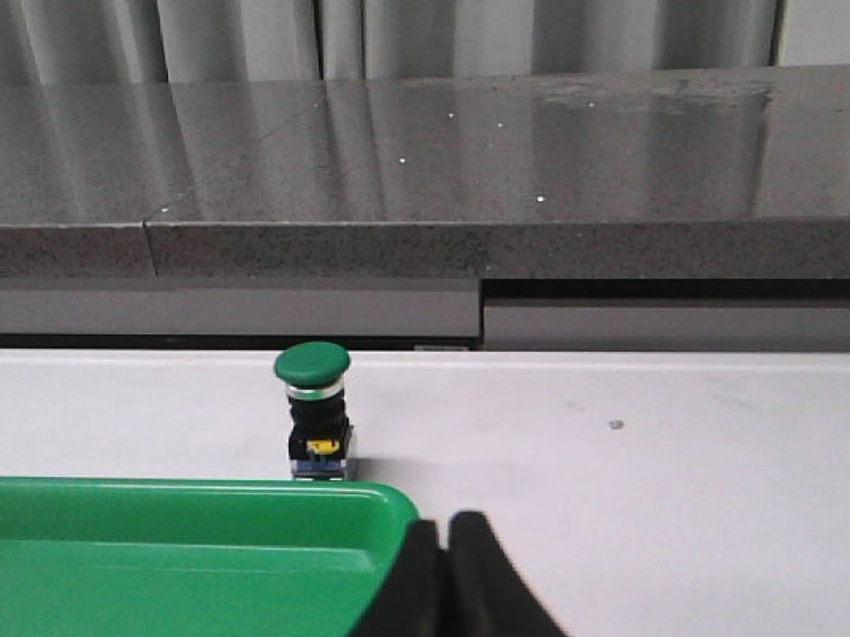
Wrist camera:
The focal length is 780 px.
**How far forward along the gripper's pointing direction does the green cap at <314, 363> sit relative to the gripper's fingertips? No need to be exact.**
267 mm.

**Does the green cap at <314, 363> lie left or right of the jaws?**
Left.

